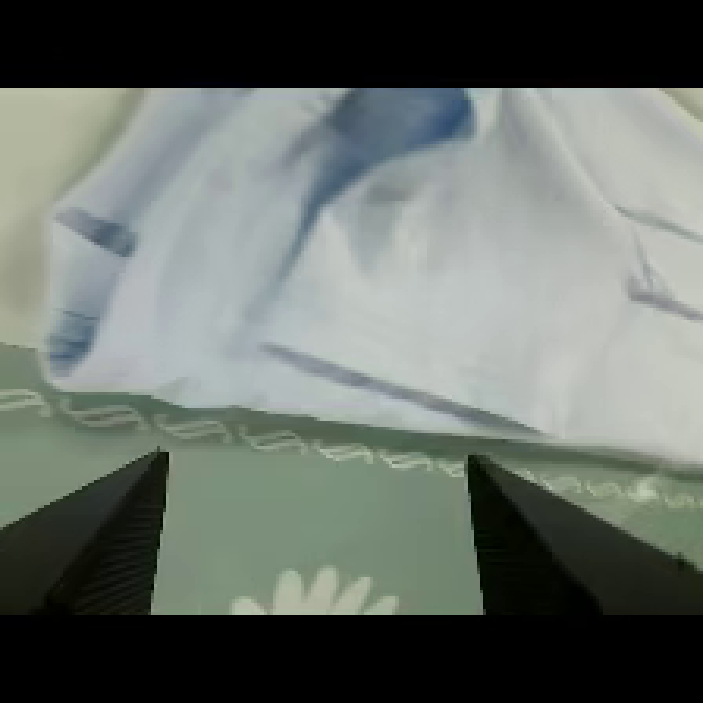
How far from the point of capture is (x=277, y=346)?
11.81 inches

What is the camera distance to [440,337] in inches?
13.35

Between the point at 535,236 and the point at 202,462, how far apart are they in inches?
7.32

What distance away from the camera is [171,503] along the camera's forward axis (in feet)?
0.949

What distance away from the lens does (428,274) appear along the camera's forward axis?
0.329 meters

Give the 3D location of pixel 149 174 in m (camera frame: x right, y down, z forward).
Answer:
(-0.062, -0.066, 0.261)

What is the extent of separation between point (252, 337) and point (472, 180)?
4.77 inches

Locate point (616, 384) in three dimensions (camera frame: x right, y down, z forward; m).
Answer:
(0.155, 0.011, 0.405)

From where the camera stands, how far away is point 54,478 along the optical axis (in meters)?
0.265

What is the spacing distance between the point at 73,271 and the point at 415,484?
18.1 cm

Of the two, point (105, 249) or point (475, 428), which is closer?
point (105, 249)

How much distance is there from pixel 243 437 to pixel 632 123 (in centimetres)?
24.3

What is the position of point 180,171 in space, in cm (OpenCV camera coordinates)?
(-5.2, -6.8, 26.6)

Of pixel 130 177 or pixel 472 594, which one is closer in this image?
pixel 130 177

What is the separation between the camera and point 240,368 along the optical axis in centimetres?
29.4

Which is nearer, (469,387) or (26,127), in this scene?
(26,127)

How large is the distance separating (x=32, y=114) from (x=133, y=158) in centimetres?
3.4

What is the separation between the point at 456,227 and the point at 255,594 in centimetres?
18.0

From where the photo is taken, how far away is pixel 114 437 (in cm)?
27.3

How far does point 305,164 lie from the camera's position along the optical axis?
289mm

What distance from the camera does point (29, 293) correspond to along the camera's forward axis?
0.250 metres
